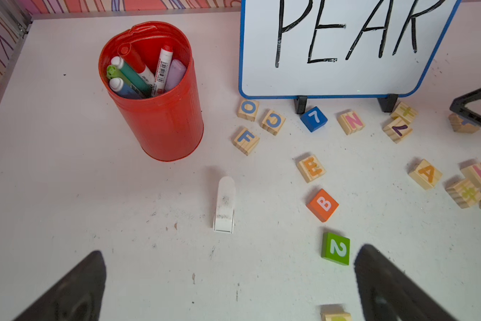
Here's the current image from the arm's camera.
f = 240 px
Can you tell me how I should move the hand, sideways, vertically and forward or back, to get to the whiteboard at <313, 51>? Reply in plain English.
Travel 14.1 cm to the right, 2.3 cm up and 31.1 cm forward.
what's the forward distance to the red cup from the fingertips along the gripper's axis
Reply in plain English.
Around 18.0 cm to go.
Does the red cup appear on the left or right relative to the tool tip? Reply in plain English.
Confirmed: left.
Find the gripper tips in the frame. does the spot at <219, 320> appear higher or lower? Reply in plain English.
The spot at <219, 320> is lower in the frame.
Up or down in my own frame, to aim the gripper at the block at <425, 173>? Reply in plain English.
For pointing at the block at <425, 173>, the required vertical shift in gripper coordinates is down.
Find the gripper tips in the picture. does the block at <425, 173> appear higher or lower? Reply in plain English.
The block at <425, 173> is higher in the picture.
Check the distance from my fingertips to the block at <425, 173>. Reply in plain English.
It's 39.3 cm.
